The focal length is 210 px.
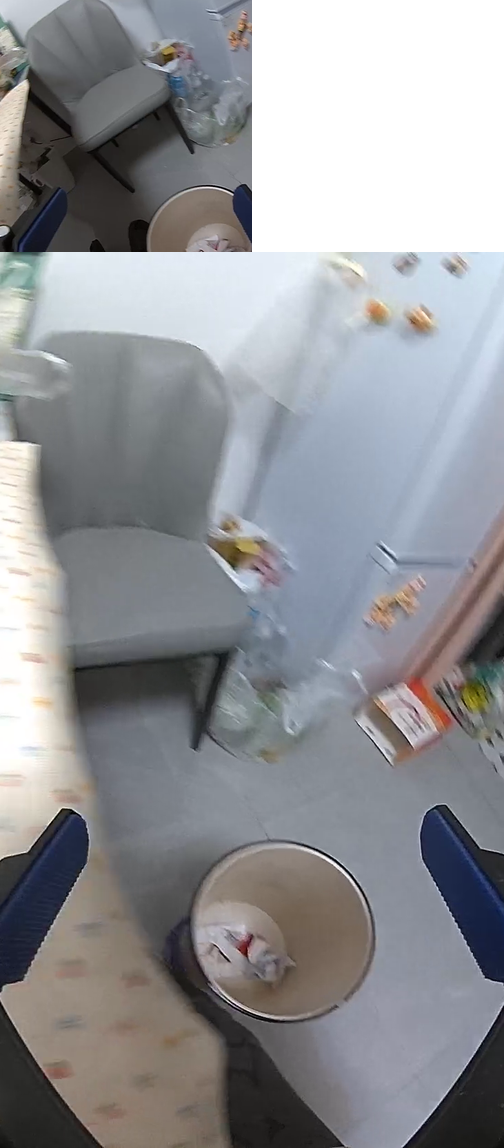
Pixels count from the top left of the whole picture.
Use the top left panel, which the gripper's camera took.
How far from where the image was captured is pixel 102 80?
1082mm

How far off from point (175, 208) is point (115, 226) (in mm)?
608

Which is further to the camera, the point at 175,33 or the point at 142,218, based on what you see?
the point at 175,33

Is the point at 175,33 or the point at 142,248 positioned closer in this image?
the point at 142,248

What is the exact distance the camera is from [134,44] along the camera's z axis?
1.23 m

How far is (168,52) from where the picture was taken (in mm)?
1117

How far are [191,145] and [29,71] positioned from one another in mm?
916

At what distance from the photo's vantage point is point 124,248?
87.6cm

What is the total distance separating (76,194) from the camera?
127.0 centimetres

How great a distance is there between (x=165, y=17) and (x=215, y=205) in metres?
0.99

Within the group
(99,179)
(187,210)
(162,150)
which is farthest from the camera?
(99,179)

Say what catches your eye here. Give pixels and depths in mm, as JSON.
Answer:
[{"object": "grey chair", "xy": [108, 84], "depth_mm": 1017}]

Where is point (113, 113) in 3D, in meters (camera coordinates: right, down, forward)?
(-0.047, -0.046, 0.819)

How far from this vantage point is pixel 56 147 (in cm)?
140.8

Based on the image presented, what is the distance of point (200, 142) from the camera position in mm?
1006

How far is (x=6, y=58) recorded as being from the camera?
2.212 feet

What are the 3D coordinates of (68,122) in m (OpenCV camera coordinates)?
(-0.352, -0.023, 1.269)

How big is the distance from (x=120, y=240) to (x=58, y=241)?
0.44m
